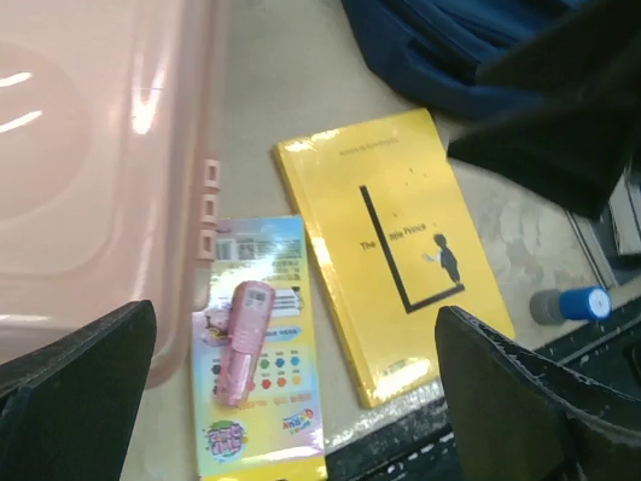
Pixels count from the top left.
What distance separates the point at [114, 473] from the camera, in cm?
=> 12.0cm
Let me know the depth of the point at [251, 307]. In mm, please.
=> 360mm
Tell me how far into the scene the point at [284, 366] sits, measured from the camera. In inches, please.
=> 14.7in
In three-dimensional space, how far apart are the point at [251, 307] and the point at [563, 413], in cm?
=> 29.7cm
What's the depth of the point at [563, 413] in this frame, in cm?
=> 7.5cm
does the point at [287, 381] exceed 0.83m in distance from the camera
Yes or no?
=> no
